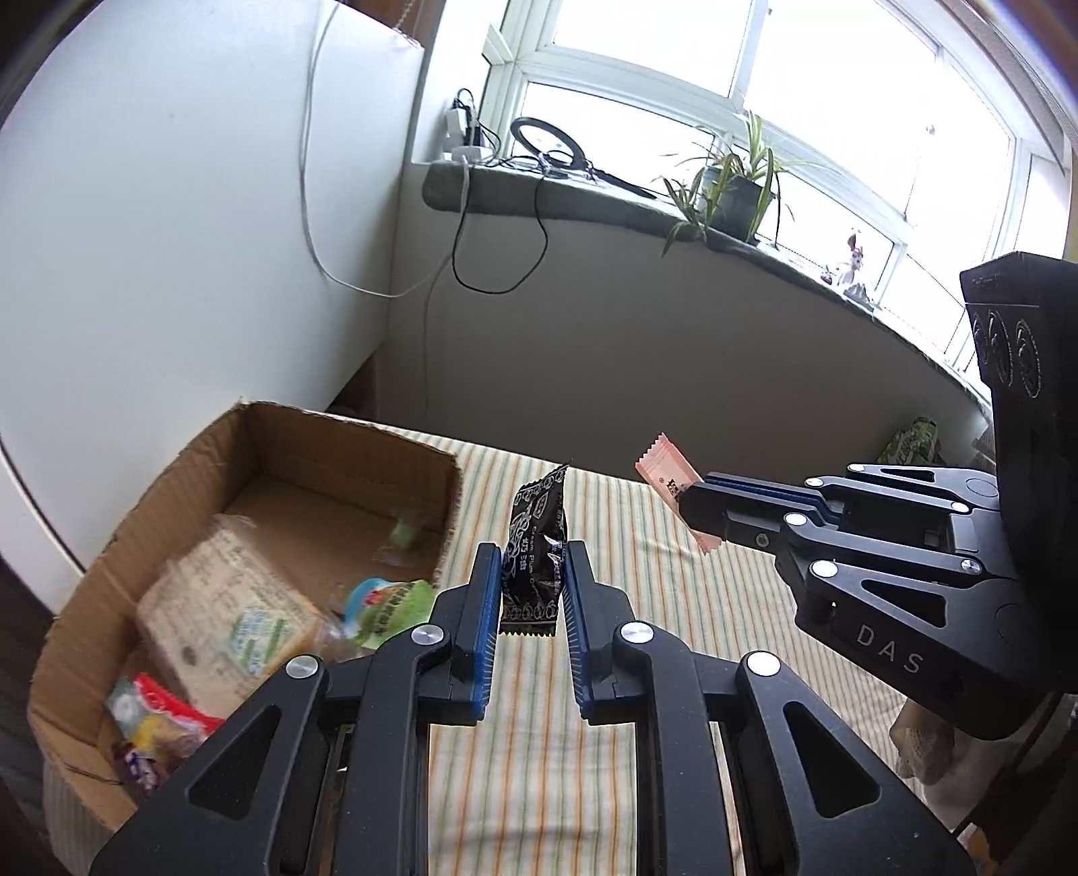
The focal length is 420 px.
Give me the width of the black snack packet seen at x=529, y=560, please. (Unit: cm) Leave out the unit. 1.6
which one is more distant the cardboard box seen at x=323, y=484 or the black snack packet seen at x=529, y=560 cardboard box
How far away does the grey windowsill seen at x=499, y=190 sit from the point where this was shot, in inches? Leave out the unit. 20.9
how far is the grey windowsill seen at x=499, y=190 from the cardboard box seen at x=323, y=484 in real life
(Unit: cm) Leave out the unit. 50.2
